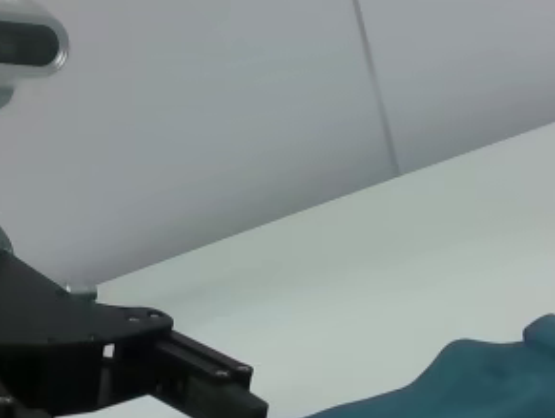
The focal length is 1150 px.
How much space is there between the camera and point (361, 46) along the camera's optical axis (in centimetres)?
94.6

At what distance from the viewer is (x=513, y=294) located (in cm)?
63.8

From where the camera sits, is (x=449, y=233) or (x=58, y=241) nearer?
(x=449, y=233)

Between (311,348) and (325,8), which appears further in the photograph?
(325,8)

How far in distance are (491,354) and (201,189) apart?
455 millimetres

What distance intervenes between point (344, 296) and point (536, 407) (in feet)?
0.80

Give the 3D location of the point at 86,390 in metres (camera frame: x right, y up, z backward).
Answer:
(-0.064, -0.061, -0.382)

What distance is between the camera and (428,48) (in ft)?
3.12

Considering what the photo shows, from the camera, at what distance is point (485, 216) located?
760 millimetres

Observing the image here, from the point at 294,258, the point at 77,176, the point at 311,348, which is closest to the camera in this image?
the point at 311,348

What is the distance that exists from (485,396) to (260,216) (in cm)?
49.1

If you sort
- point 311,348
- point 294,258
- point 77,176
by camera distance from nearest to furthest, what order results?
point 311,348 → point 294,258 → point 77,176

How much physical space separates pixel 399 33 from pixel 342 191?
139 mm

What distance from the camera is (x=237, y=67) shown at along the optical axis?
941mm

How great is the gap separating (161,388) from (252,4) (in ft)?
1.88

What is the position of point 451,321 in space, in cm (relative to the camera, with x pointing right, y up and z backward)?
(9.4, -6.1, -63.1)

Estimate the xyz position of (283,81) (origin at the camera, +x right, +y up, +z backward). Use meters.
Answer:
(0.005, 0.104, -0.949)

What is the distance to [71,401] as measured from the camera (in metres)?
0.38

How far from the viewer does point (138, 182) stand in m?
0.96

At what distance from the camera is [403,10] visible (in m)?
0.94

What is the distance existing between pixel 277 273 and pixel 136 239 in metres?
0.23

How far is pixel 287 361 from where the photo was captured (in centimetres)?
65.0

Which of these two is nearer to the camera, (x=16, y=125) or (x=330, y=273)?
(x=330, y=273)
